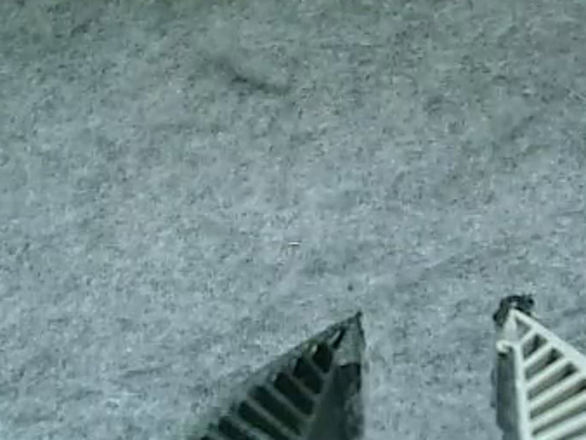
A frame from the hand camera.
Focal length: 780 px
[request] Could you estimate how far the surface at 78,7 is from the camera?
[reply] 0.308m.
[request] Hey, which is nearer the camera, the surface at 172,205 or the surface at 113,12?
[reply] The surface at 172,205.
[request] i need the depth for the surface at 363,0
[reply] 0.276m.
[request] i need the depth for the surface at 314,144
[reply] 0.252m.
[request] Work out how far the surface at 429,151 is from the camera's viewpoint.
[reply] 0.240m.
